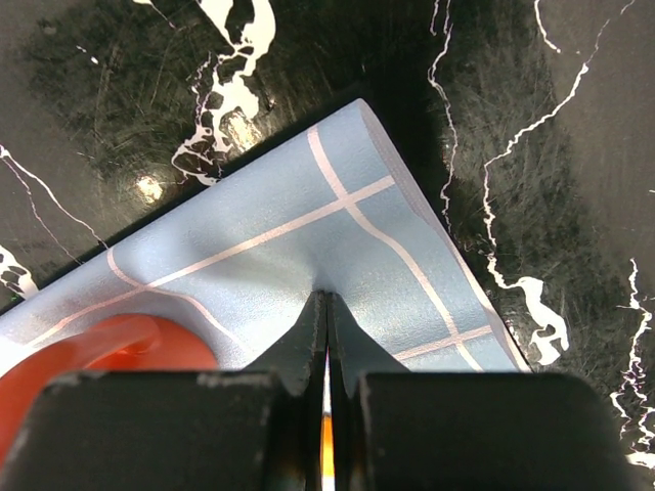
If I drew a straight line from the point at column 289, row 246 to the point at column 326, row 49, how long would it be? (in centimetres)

6.0

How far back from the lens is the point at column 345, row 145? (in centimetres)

10.7

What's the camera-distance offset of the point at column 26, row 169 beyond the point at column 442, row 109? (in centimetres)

2.2

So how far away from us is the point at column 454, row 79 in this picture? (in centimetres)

10.0

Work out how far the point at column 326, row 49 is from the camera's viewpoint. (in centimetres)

9.8

